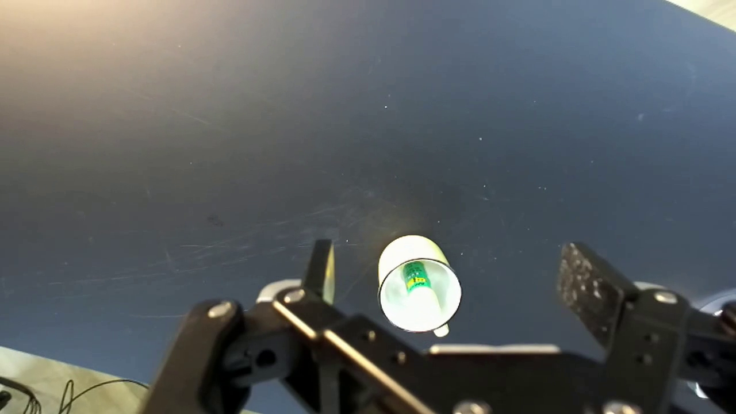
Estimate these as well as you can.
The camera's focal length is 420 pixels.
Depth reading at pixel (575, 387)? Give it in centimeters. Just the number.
8.5

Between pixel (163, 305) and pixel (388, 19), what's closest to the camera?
pixel (388, 19)

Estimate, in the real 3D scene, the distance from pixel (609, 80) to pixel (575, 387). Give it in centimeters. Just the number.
50.7

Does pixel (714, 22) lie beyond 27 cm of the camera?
Yes.

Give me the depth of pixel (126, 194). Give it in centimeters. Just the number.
51.5

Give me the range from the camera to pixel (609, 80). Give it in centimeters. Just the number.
49.3

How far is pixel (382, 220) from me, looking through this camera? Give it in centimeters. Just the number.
53.7

